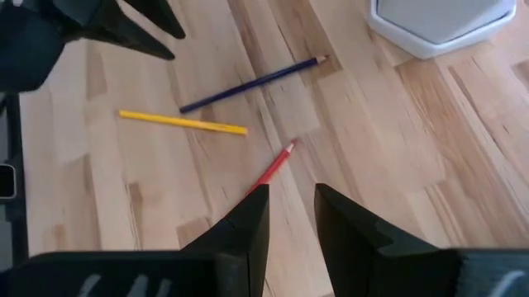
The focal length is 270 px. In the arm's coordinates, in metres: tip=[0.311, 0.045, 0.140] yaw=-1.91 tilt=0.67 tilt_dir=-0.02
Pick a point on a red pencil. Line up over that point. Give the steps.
Red pencil: pixel (283, 156)
Where the gripper would land: (319, 211)
Gap right in the image ≈ -0.032 m
Gap up in the image ≈ 0.054 m
Image right, in the arm's axes = (cos(yaw), sin(yaw)) = (cos(-1.91), sin(-1.91)) = (-0.333, -0.943)
Image up, in the arm's axes = (-sin(yaw), cos(yaw)) = (0.943, -0.333)
Move = gap right * image right + gap up * image up = -0.032 * (-0.333, -0.943) + 0.054 * (0.943, -0.333) = (0.062, 0.012) m
Goal = tip + move = (0.311, 0.045) + (0.062, 0.012) = (0.373, 0.057) m
Length of the move = sqrt(0.062^2 + 0.012^2) = 0.063 m
Lined up before the move (within 0.02 m)? 0.063 >= 0.02, so no
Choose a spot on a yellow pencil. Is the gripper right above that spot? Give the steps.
Yellow pencil: pixel (127, 115)
Where the gripper would land: (319, 211)
Gap right in the image ≈ -0.216 m
Gap up in the image ≈ 0.111 m
Image right, in the arm's axes = (cos(yaw), sin(yaw)) = (cos(-1.91), sin(-1.91)) = (-0.333, -0.943)
Image up, in the arm's axes = (-sin(yaw), cos(yaw)) = (0.943, -0.333)
Move = gap right * image right + gap up * image up = -0.216 * (-0.333, -0.943) + 0.111 * (0.943, -0.333) = (0.177, 0.167) m
Goal = tip + move = (0.311, 0.045) + (0.177, 0.167) = (0.488, 0.212) m
Length of the move = sqrt(0.177^2 + 0.167^2) = 0.243 m
Lined up (within 0.02 m)? 0.243 >= 0.02, so no
